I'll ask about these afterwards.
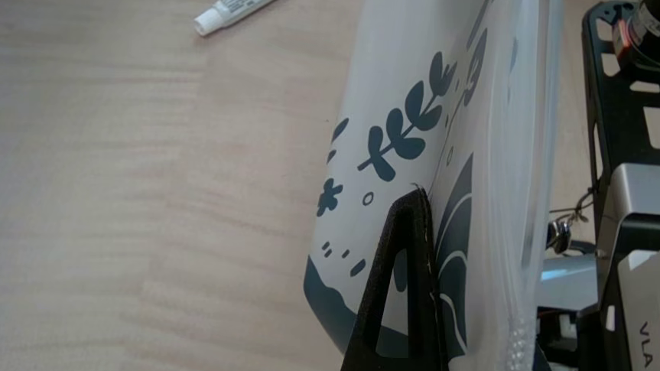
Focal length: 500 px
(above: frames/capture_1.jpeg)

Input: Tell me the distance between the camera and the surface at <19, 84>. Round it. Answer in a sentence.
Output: It's 11 inches away.
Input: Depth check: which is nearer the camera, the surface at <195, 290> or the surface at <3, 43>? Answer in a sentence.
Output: It's the surface at <195, 290>.
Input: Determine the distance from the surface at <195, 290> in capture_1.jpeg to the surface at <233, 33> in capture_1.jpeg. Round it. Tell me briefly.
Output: Close to 6 inches.
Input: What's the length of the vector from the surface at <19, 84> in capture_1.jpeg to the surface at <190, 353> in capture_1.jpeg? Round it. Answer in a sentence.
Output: My estimate is 7 inches.
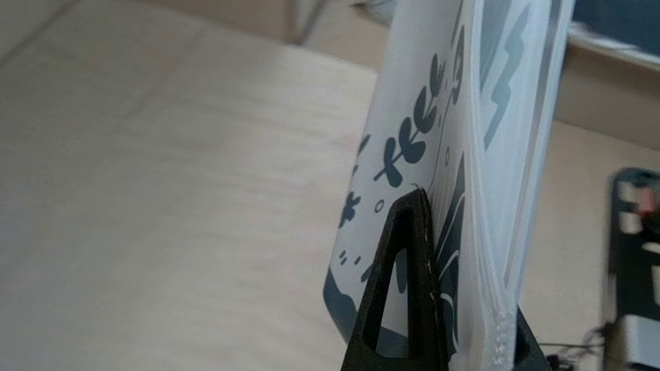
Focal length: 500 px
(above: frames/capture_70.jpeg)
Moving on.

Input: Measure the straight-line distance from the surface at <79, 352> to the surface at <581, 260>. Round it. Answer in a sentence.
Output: I'd say 52 inches.
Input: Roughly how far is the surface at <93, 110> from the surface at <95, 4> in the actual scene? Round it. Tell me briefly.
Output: roughly 5 inches
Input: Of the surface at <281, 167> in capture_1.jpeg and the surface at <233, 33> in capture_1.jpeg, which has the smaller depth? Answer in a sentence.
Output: The closer one is the surface at <281, 167> in capture_1.jpeg.
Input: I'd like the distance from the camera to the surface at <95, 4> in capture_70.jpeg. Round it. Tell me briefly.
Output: Looks like 17 inches.
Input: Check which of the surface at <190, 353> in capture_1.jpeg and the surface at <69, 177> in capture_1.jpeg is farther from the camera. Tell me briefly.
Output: the surface at <69, 177> in capture_1.jpeg
